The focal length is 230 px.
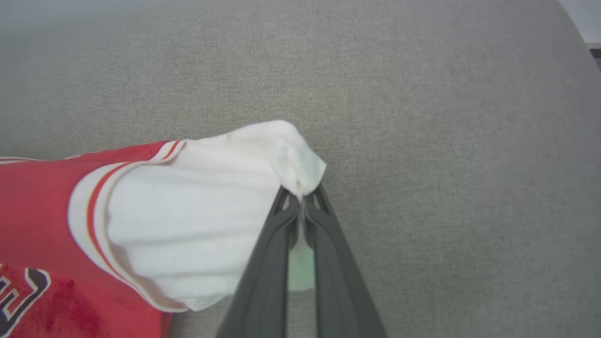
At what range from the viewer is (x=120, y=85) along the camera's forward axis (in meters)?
0.229

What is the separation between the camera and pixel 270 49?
8.88 inches

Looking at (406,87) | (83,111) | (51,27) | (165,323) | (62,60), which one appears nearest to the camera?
(165,323)

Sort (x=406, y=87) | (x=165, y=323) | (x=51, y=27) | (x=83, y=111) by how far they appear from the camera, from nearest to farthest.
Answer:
(x=165, y=323) → (x=406, y=87) → (x=83, y=111) → (x=51, y=27)

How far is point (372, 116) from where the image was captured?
7.67 inches

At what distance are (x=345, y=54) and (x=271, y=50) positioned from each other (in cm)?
7.2

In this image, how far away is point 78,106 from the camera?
0.746 feet

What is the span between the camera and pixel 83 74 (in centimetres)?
24.3

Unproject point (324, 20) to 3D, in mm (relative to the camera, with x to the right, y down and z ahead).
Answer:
(26, -150, 233)

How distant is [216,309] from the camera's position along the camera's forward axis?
6.35 inches

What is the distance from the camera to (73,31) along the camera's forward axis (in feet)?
0.905

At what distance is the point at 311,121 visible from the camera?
19.7cm

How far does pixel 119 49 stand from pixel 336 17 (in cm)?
24.1

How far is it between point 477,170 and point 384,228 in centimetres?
8.8

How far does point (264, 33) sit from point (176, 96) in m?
0.108

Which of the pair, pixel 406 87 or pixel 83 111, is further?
pixel 83 111

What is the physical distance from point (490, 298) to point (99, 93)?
387 mm

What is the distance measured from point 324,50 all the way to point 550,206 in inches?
8.95

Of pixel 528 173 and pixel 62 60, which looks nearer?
pixel 528 173

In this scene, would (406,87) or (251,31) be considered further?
(251,31)

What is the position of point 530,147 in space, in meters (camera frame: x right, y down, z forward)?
(0.189, -0.016, 0.178)

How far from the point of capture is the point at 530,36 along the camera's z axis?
0.212 meters

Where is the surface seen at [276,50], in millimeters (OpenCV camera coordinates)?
(-22, -114, 224)
